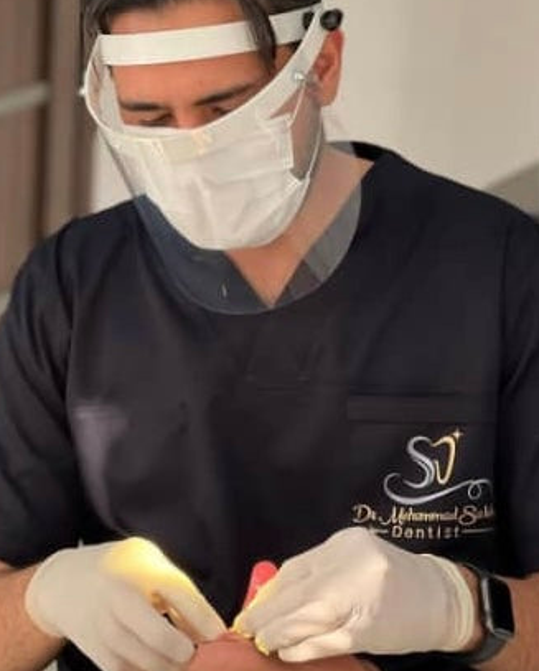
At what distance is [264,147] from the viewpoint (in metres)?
1.48

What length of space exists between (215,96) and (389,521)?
14.2 inches

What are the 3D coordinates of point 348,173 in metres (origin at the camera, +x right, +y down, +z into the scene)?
(0.06, -0.13, 1.61)

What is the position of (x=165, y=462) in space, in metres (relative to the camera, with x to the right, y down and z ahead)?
(-0.08, 0.10, 1.56)

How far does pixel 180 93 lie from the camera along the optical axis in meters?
1.44

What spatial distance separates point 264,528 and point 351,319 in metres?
0.18

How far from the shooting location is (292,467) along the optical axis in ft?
5.08

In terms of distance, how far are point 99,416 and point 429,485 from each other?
265mm

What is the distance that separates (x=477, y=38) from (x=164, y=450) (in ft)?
5.03

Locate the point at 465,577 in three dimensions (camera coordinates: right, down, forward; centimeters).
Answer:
(14, 17, 144)

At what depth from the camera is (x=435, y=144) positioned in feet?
9.64

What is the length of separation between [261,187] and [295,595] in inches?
12.6

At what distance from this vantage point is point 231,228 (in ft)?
4.96

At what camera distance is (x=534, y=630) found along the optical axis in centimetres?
146

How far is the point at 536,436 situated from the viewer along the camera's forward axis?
153 cm

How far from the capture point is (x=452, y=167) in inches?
116

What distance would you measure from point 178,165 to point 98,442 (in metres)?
0.24

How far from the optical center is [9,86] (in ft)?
11.1
